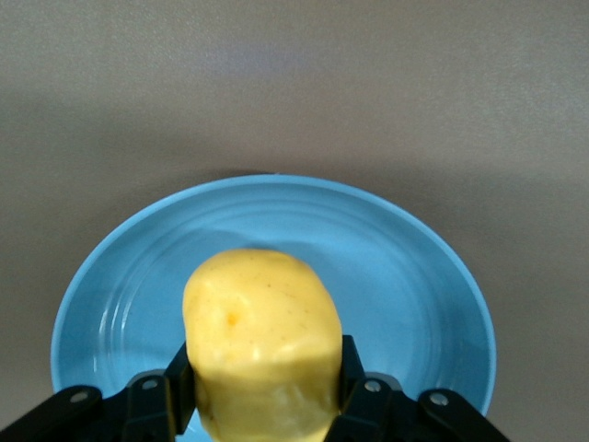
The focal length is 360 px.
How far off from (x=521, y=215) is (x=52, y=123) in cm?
20.8

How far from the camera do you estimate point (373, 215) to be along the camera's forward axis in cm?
14.7

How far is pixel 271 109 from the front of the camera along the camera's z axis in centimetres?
14.6

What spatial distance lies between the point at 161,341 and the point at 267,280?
0.077m

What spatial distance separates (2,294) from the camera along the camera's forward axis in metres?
0.167

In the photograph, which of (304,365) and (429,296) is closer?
(304,365)

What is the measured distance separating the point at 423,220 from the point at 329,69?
0.256 ft

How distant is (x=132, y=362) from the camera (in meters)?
0.170

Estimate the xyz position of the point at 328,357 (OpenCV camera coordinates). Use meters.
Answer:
(0.011, 0.048, 0.126)

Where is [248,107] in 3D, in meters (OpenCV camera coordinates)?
(-0.020, -0.047, 0.146)

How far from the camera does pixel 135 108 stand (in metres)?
0.145

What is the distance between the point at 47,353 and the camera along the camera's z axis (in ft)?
0.580

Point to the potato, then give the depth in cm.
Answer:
(261, 341), 12.0 cm

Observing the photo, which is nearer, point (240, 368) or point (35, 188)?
point (240, 368)

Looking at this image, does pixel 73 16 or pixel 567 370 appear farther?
pixel 567 370

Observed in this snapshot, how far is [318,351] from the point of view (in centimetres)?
12.4

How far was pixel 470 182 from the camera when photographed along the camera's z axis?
15.8 cm

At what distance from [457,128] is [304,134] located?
0.066m
